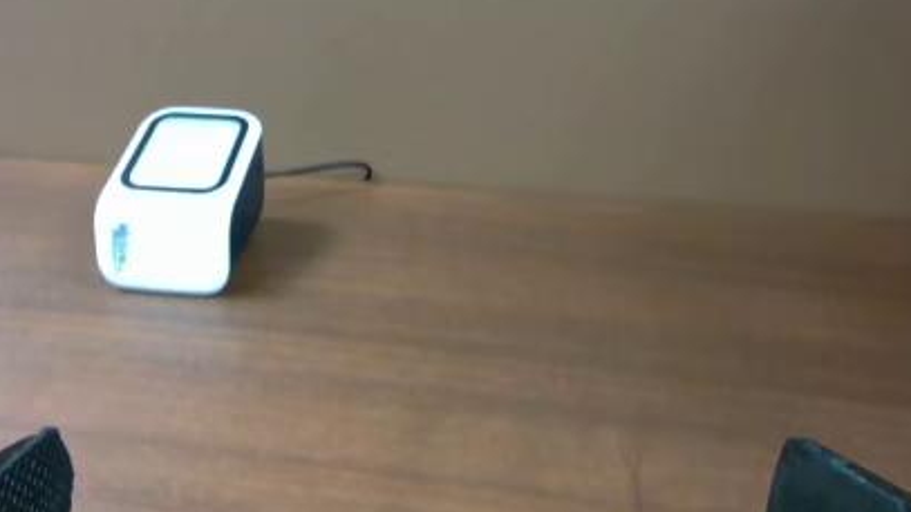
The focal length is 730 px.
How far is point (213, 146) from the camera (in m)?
0.491
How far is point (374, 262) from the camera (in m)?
0.512
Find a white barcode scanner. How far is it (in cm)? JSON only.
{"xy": [182, 197], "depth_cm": 45.6}
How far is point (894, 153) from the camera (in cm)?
58.2
